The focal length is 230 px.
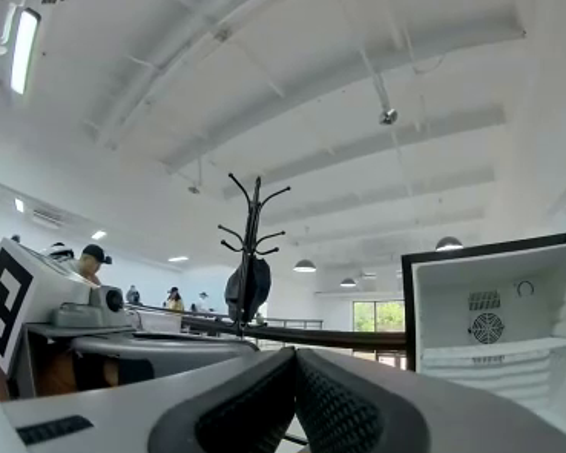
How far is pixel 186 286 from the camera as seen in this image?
6391mm

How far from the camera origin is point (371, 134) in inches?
142.17

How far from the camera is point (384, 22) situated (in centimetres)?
200.4

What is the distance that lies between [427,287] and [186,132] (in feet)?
14.454

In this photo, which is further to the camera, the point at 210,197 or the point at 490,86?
the point at 210,197

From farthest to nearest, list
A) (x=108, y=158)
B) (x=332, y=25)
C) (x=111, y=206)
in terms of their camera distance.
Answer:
(x=111, y=206), (x=108, y=158), (x=332, y=25)

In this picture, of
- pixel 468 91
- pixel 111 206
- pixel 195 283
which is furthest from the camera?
pixel 195 283

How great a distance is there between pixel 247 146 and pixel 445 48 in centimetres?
339.4

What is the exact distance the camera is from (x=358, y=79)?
8.823 ft

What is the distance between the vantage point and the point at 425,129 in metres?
3.349

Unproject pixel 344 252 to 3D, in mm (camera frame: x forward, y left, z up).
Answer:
(6361, -1726, -735)

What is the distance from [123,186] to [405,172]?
6121 millimetres

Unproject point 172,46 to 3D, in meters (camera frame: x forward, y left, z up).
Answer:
(2.334, 1.382, 2.226)

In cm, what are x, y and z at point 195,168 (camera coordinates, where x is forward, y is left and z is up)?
(466.2, 183.6, 122.5)

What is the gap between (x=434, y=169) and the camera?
160.03 inches

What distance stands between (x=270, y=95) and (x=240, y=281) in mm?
3051

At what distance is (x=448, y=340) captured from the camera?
58.1cm

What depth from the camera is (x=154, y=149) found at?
169.80 inches

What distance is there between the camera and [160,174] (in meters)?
4.683

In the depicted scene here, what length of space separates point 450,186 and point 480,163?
822 mm

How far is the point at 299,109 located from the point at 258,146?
1.098m

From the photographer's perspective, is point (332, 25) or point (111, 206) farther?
point (111, 206)

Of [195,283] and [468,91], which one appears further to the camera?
[195,283]
